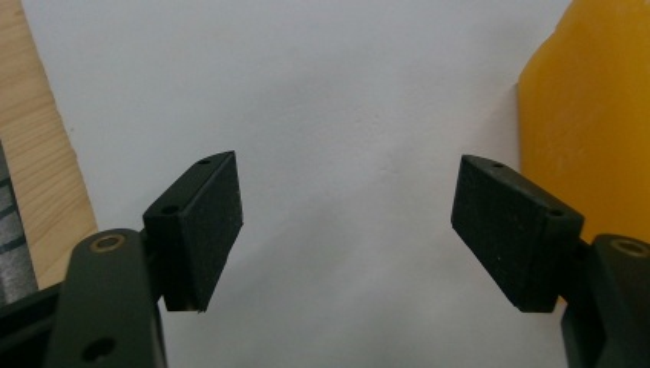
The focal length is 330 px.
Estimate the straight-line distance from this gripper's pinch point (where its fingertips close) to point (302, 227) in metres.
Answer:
0.043

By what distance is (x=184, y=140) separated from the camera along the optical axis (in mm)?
158

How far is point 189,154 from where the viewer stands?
155 millimetres

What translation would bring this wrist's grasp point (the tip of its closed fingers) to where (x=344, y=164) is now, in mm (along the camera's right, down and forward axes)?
(4, -4, 44)

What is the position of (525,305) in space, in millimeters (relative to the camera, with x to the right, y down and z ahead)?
(47, 29, 78)

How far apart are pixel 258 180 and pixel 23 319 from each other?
96 mm

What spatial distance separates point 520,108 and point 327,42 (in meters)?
0.103

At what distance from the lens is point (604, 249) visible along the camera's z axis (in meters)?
0.067

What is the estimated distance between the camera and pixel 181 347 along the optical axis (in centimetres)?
12.5

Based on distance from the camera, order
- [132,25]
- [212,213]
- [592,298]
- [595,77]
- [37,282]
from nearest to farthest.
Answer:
[592,298] → [212,213] → [595,77] → [37,282] → [132,25]

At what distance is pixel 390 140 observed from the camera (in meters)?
0.156

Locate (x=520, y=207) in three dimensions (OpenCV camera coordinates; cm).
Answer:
(4.6, 0.5, 7.7)

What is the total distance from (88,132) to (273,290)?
11.9 centimetres

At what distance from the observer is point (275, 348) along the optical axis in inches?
4.90

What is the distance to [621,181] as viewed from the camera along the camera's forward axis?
96 millimetres

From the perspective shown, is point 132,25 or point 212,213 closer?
point 212,213

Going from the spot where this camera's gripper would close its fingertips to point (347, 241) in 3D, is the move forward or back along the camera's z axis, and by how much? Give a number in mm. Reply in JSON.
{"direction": "forward", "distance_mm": 31}

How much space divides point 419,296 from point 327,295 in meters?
0.036

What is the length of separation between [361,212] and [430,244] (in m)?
0.031

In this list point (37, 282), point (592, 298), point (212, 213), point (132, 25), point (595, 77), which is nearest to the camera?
point (592, 298)

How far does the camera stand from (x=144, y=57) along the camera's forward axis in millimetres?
177

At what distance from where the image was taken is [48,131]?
0.592 ft

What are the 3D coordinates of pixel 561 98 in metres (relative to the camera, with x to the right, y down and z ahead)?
(0.090, -0.033, 0.126)

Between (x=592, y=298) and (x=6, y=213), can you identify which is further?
(x=6, y=213)

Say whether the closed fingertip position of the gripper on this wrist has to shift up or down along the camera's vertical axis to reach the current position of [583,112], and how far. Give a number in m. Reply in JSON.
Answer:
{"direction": "up", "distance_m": 0.020}

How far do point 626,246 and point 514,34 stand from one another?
15.1 centimetres
